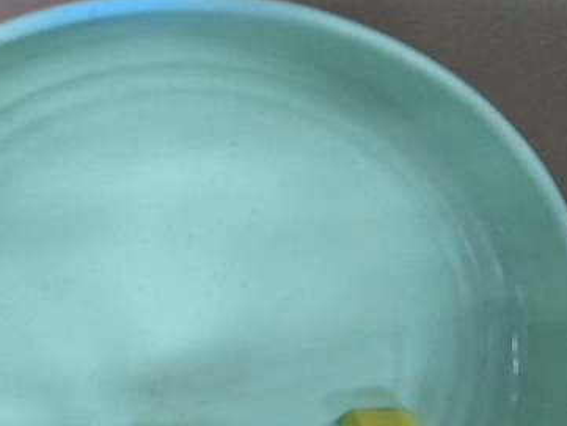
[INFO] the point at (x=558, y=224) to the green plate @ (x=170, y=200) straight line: 9 cm
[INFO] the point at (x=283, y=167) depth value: 15 cm
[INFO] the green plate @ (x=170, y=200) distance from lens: 14 cm
